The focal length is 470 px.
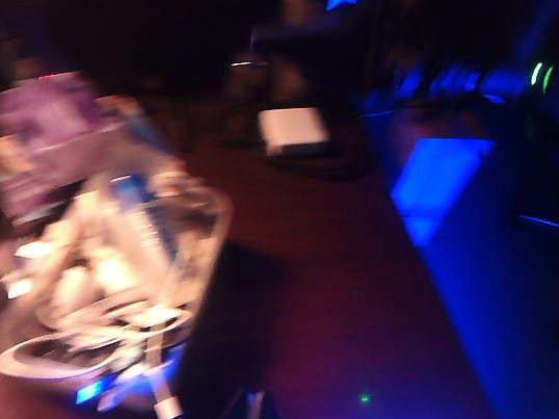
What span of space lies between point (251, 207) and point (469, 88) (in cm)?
36.3

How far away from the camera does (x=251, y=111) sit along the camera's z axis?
29.69 inches

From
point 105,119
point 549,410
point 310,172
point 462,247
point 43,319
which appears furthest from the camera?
point 462,247

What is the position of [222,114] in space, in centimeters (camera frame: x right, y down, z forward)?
(-8.8, -14.7, 74.0)

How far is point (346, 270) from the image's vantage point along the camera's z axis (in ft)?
1.94

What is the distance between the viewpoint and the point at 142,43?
80.7 cm

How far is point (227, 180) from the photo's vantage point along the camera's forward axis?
25.93 inches

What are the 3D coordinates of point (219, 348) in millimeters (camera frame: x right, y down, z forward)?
(-64, 149, 510)

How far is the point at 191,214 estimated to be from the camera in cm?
51.6

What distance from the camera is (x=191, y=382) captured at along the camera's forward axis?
48.5 cm

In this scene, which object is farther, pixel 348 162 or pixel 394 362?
pixel 348 162

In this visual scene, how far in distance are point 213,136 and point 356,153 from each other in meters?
0.22

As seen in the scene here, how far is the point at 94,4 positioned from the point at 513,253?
4.739 feet

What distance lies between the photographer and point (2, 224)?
0.57 metres

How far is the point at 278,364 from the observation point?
0.51m

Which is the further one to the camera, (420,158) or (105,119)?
(420,158)

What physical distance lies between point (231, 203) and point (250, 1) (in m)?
0.41

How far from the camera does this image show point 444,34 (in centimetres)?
30.5

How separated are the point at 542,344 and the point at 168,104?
51.49 inches

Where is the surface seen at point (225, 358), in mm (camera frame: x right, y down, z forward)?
(-57, 158, 505)

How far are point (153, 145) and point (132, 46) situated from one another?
232 millimetres

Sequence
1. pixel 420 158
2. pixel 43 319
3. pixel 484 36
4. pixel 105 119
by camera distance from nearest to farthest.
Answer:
pixel 484 36
pixel 43 319
pixel 105 119
pixel 420 158

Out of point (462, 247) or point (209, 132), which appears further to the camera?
point (462, 247)
